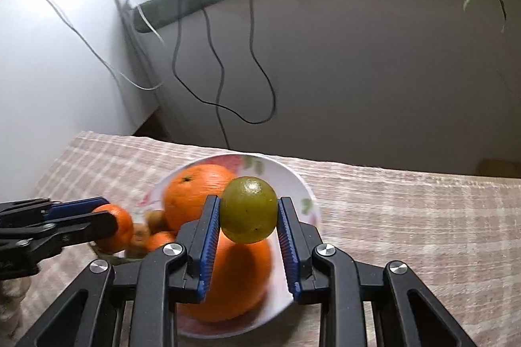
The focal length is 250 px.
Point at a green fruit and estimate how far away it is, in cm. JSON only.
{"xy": [249, 214], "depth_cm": 11.2}
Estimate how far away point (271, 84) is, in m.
0.555
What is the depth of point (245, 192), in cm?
11.6
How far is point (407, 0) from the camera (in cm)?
31.3
